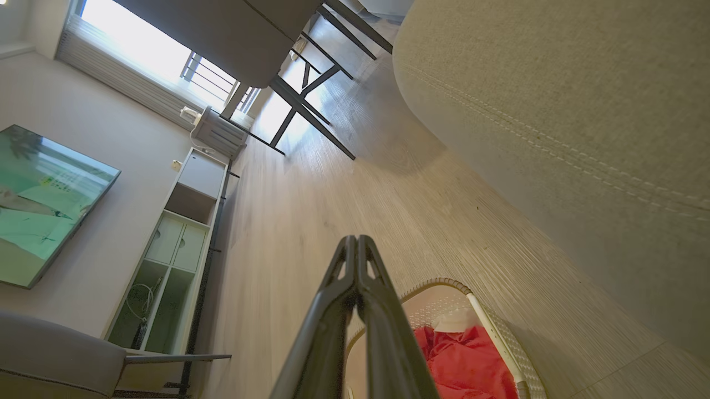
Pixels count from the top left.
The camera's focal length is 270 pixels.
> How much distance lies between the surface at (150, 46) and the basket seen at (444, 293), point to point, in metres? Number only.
4.07
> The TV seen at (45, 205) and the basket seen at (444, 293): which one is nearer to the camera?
basket
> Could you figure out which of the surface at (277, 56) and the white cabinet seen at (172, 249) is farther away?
white cabinet seen at (172, 249)
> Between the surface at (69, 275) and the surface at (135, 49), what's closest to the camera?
surface at (69, 275)
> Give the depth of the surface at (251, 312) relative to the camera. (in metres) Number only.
1.26
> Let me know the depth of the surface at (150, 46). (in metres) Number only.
3.04
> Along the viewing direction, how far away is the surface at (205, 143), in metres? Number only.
3.29
